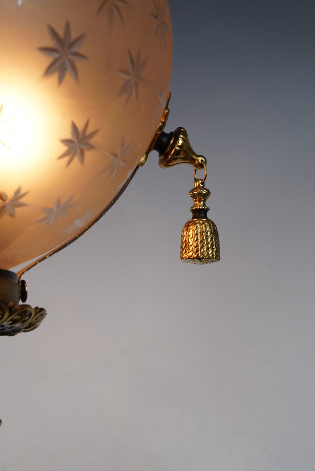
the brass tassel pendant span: 2.5 inches
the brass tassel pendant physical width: 0.9 inches
